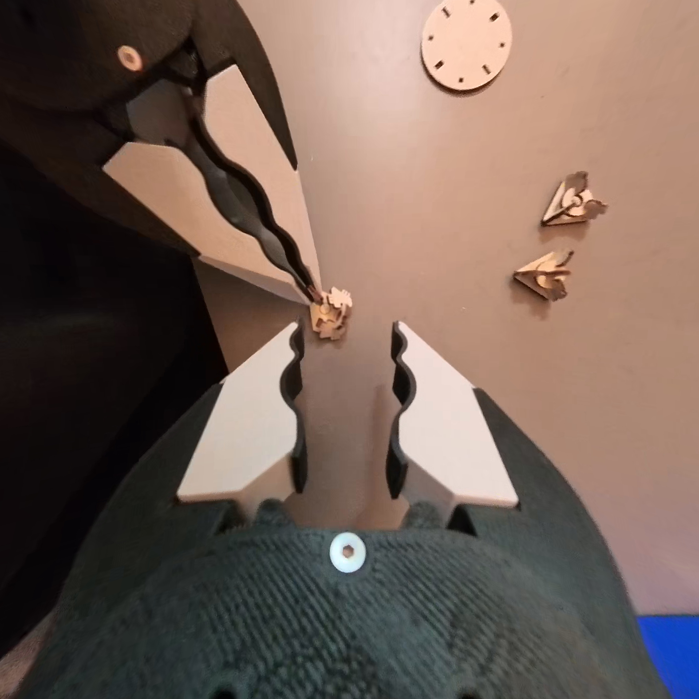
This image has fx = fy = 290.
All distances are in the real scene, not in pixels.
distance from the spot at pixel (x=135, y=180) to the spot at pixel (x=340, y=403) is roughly 157 mm
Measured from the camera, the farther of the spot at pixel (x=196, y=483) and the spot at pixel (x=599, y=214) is the spot at pixel (x=599, y=214).
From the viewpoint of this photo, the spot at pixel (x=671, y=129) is 183 mm away.
